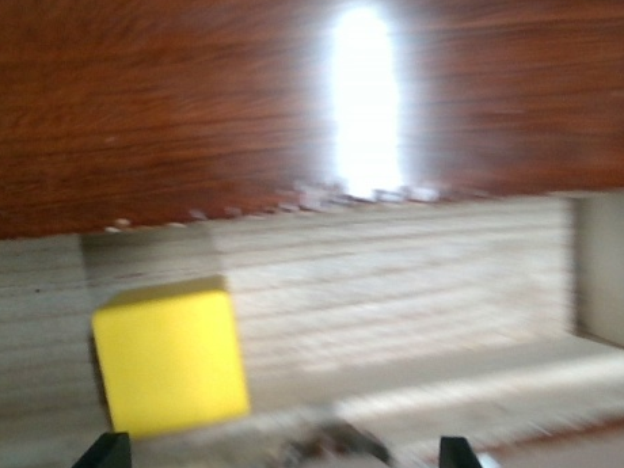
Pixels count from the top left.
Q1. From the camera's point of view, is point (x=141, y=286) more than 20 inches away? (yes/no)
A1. No.

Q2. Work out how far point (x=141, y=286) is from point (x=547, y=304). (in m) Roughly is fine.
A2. 0.20 metres.

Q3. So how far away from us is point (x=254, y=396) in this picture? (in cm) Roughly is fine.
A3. 23 centimetres.

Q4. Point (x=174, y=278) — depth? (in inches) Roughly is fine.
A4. 9 inches.

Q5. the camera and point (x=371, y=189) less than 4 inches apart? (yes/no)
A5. No.

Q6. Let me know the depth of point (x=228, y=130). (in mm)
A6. 152 millimetres.

